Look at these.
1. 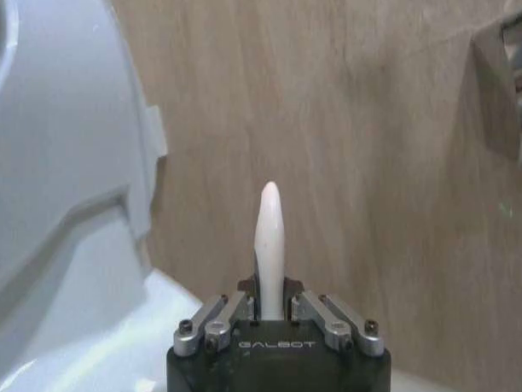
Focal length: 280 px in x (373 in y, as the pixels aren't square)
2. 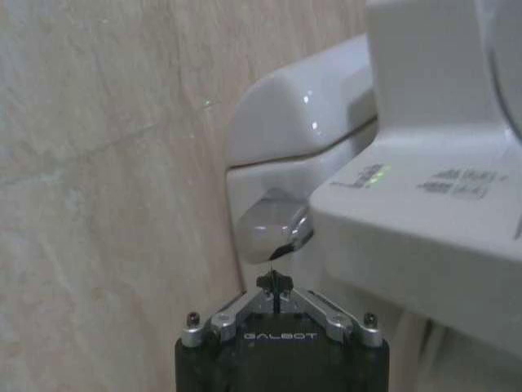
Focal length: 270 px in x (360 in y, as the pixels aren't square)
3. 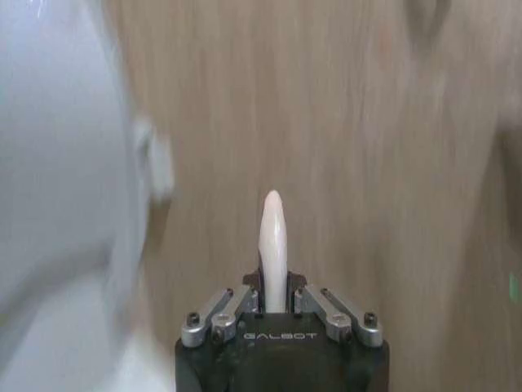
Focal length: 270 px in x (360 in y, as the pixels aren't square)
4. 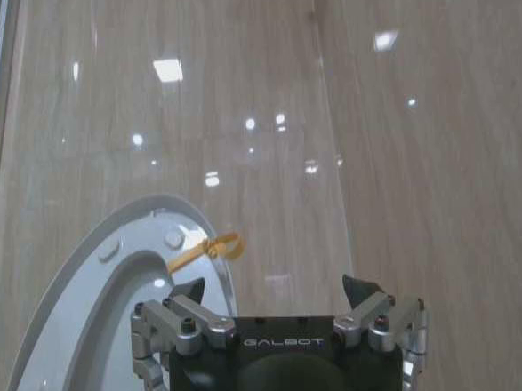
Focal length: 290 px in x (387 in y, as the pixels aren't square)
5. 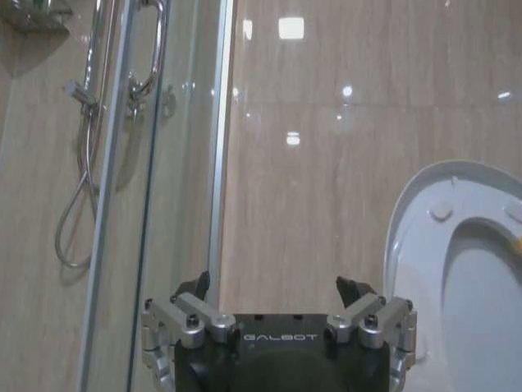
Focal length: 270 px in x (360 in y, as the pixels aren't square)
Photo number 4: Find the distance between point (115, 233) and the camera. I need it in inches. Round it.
23
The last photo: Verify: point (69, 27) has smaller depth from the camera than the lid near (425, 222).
No.
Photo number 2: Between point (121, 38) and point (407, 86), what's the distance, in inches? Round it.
12
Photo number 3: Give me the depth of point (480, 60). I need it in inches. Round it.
13
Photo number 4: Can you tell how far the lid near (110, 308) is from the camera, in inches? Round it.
21
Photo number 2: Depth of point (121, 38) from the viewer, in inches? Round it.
12
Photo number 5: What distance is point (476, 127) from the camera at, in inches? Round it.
29
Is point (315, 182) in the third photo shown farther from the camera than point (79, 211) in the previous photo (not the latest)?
No.
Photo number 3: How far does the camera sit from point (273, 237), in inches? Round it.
7
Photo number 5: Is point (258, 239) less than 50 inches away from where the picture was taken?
Yes.
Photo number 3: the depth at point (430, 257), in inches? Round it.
14
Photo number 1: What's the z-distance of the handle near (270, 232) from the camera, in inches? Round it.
7
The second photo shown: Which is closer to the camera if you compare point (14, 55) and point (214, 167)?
point (14, 55)
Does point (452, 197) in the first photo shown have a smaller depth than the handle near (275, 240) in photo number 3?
No.
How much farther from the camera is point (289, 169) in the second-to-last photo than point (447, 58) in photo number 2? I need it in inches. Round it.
26
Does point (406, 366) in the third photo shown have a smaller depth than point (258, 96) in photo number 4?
Yes.
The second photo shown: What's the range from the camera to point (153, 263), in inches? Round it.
13
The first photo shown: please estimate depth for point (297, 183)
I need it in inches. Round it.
18
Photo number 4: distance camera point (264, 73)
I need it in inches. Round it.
36
